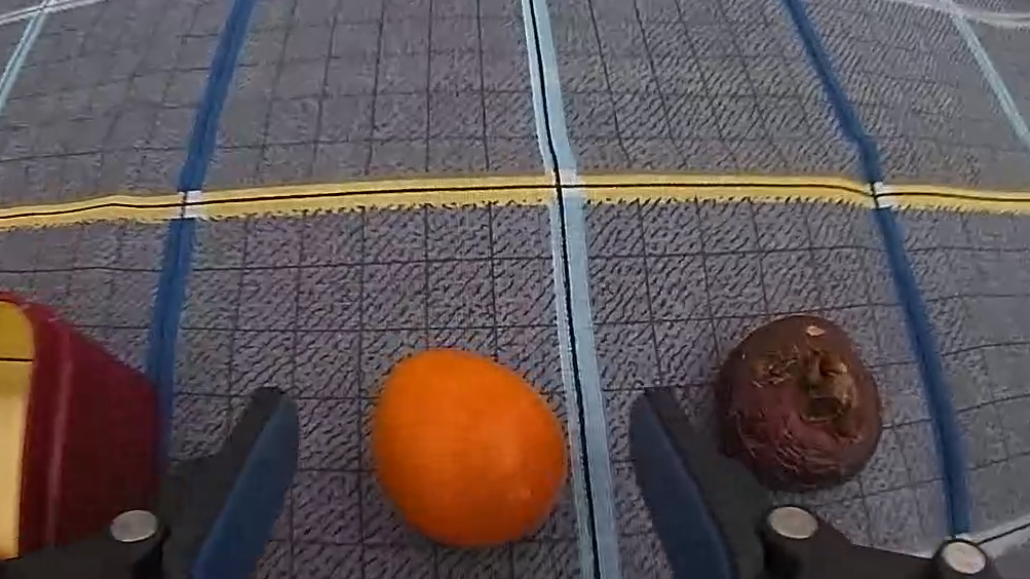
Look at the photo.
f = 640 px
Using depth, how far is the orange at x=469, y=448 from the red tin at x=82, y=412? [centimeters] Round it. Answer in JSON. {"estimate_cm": 8}
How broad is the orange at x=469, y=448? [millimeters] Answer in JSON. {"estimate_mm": 40}
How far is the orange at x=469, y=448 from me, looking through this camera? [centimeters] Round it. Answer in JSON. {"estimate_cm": 11}
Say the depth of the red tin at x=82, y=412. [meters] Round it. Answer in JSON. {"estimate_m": 0.10}
